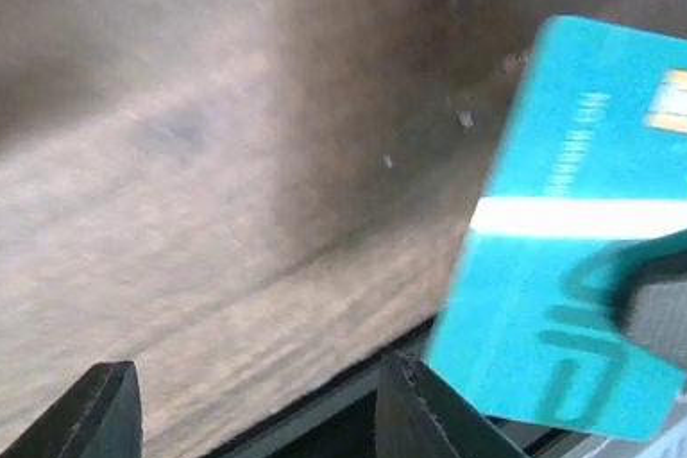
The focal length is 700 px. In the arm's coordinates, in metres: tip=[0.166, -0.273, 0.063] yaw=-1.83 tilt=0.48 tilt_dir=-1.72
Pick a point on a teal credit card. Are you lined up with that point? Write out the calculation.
Teal credit card: pixel (644, 138)
Where the gripper would land: (123, 218)
Error right in the picture ≈ 0.081 m
Error up in the picture ≈ 0.022 m
Picture right, in the arm's axes = (cos(yaw), sin(yaw)) = (cos(-1.83), sin(-1.83)) = (-0.256, -0.967)
Picture up, in the arm's axes = (-sin(yaw), cos(yaw)) = (0.967, -0.256)
Move = error right × picture right + error up × picture up = 0.081 × (-0.256, -0.967) + 0.022 × (0.967, -0.256) = (0.001, -0.084) m
New position = tip + move = (0.166, -0.273) + (0.001, -0.084) = (0.167, -0.357) m
Distance to move = √(0.001² + (-0.084)²) = 0.084 m
Lined up (within 0.02 m)? 0.084 ≥ 0.02, so no
